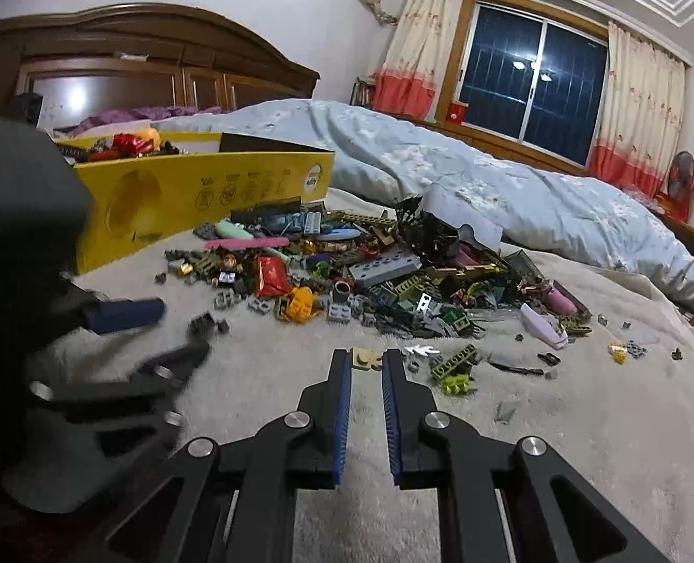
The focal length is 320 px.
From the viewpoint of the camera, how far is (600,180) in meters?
1.914

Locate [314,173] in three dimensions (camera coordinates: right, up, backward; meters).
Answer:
(-0.058, 0.190, -0.533)

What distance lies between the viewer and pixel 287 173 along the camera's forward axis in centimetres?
45.1

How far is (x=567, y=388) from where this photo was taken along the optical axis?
0.188 metres

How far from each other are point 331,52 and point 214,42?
48.38 inches

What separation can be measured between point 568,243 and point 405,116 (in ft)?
7.110

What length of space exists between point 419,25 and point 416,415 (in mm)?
3065

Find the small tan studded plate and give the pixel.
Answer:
(365,358)

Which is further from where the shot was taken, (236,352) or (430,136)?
(430,136)

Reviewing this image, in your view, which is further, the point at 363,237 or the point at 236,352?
the point at 363,237

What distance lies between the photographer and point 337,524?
103 millimetres

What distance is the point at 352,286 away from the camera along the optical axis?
267 millimetres

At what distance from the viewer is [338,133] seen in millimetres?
861

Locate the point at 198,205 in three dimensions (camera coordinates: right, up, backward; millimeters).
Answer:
(-164, 82, -313)

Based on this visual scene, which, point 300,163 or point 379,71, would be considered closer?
point 300,163

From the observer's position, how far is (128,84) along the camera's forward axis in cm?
80.8

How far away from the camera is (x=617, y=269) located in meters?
0.497

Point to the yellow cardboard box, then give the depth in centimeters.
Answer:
(192, 199), 29.9 centimeters

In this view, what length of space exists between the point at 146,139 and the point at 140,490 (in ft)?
1.367
